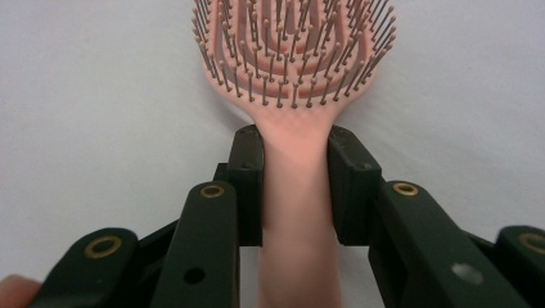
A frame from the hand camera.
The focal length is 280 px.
Would you say the hairbrush near x=296, y=77 lies more than 3.9 cm from where the camera is? True or false?
Answer: true
Let me know the depth of the spot at x=285, y=171. Give it in centimeters. Just the number.
Answer: 8.8
From this vantage point, how far off is the spot at x=133, y=41 (centimeters)? Just the number.
Answer: 12.8
From this vantage point, how far off is the spot at x=320, y=280 (centimeters)? Just the number.
Answer: 8.4
Tell me the distance from the camera to the spot at x=332, y=23. Give it in centimeters. Just the number.
Answer: 9.0
Tell me the distance from the camera to the spot at x=91, y=125. Give it in centimeters. Just the number.
Answer: 11.9
